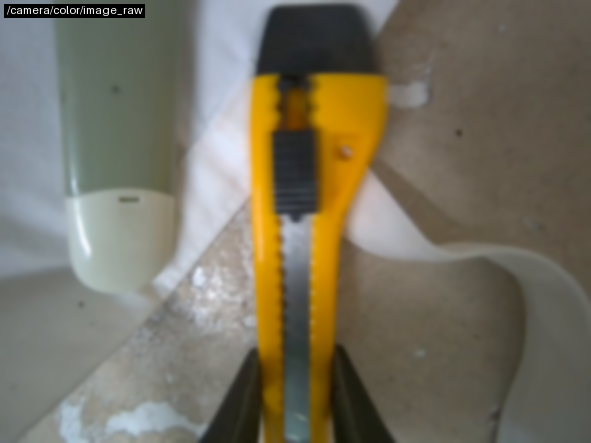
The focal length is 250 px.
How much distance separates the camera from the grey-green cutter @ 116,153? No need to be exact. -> 3 inches
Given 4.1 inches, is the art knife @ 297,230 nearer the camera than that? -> yes
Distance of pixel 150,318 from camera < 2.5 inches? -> no
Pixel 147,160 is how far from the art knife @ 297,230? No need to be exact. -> 2 inches
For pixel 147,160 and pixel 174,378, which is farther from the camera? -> pixel 174,378
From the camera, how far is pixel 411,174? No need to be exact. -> 4 inches
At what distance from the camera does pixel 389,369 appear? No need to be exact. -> 4 inches
